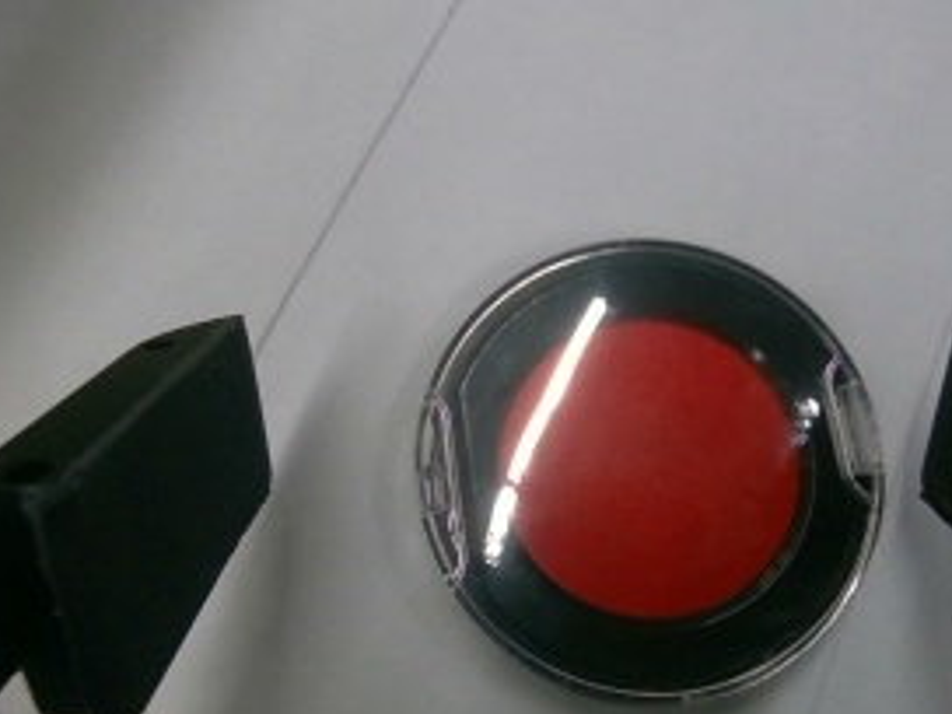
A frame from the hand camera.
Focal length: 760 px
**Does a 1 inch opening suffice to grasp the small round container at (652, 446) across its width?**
no

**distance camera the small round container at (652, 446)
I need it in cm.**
Its depth is about 10 centimeters.

